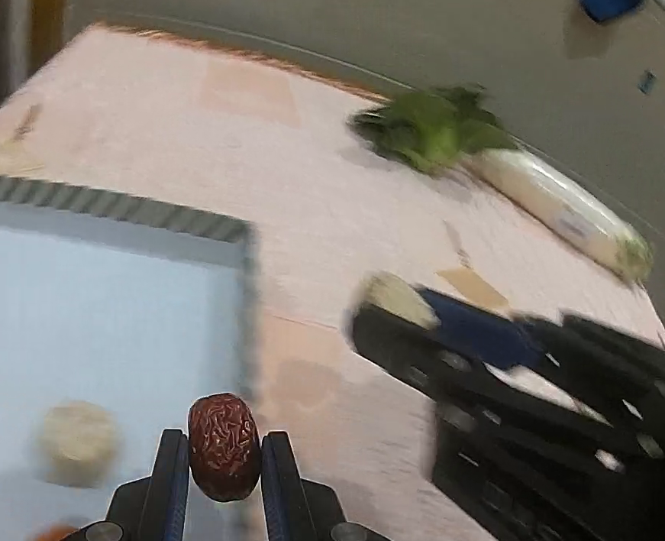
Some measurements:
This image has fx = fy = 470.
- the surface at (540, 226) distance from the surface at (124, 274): 50 cm
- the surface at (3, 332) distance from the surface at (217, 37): 63 cm
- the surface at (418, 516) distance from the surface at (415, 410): 7 cm
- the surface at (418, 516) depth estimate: 22 cm
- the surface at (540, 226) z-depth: 56 cm
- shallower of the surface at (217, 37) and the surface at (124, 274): The surface at (124, 274)
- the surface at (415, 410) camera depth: 27 cm
